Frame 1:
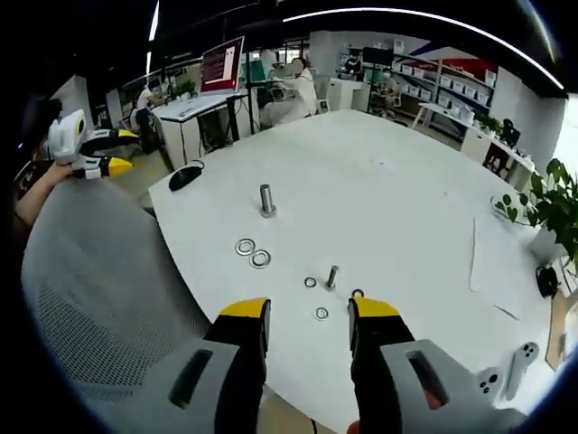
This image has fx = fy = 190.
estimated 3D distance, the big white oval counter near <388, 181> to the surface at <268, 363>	491 millimeters
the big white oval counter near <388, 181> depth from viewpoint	477 millimeters
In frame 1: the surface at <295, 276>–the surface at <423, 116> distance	5430 millimeters
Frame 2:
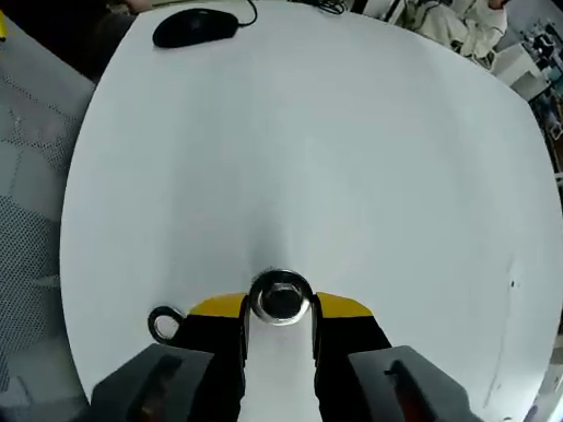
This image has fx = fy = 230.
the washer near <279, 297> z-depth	122 millimeters
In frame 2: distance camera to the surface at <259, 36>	235 millimeters
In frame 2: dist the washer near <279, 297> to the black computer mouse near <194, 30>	301 millimeters
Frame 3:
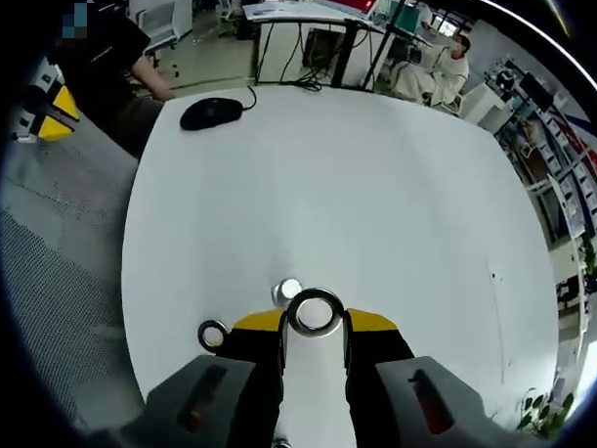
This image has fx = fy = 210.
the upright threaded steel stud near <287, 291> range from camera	149 millimeters
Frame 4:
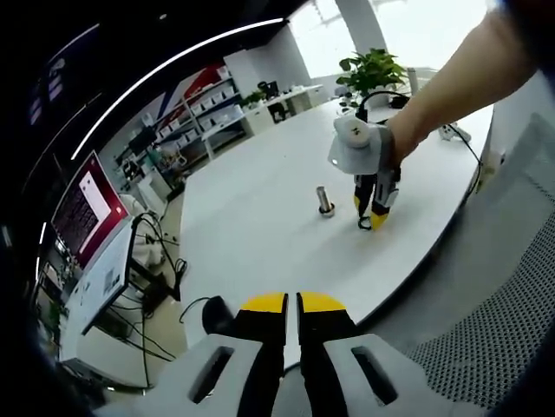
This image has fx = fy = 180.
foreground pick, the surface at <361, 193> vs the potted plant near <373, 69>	the surface at <361, 193>
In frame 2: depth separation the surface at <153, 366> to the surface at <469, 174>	190 millimeters
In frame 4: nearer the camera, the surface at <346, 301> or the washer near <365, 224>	the surface at <346, 301>
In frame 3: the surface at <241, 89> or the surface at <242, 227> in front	the surface at <242, 227>
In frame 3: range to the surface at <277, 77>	1722 millimeters
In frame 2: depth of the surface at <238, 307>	95 millimeters
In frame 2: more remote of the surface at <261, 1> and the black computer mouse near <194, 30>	the surface at <261, 1>
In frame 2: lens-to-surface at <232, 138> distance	198 millimeters
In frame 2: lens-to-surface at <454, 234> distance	212 millimeters
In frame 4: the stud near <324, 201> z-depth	370 millimeters
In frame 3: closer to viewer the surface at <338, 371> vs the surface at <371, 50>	the surface at <338, 371>
